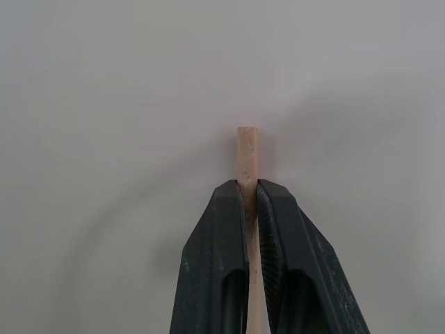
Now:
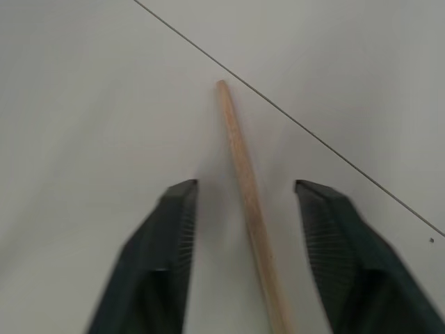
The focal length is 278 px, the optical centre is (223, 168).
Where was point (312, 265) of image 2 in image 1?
on the gripper
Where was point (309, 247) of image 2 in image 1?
on the gripper
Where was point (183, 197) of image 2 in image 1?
on the gripper
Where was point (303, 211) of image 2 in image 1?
on the gripper
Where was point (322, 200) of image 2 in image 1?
on the gripper
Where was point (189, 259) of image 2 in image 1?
on the gripper
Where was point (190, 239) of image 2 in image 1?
on the gripper
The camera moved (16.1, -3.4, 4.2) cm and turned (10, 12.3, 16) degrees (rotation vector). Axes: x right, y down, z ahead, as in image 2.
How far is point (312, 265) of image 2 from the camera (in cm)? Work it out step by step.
Match in image 1: it moves with the camera, so can't triangulate
Depth by eye: about 8.6 cm
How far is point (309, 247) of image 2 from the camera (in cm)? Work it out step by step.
Match in image 1: it moves with the camera, so can't triangulate
Depth by eye: about 8.9 cm
